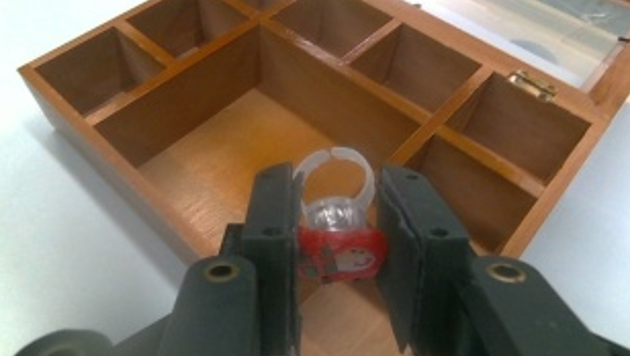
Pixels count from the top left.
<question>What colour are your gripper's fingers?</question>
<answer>They are dark grey, close to black.</answer>
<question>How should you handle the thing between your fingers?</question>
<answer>Gently, without squeezing the plastic ring.</answer>
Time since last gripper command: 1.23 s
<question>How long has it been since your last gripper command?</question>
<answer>1.23 s</answer>
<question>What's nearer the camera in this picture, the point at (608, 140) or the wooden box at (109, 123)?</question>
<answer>the wooden box at (109, 123)</answer>
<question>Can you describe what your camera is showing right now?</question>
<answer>My dark gripper is holding a small item with a clear plastic ring and a red part. Behind it is an open brown wooden box divided into compartments, resting on a pale surface. Part of a lid with a see-through panel is visible at the top right.</answer>
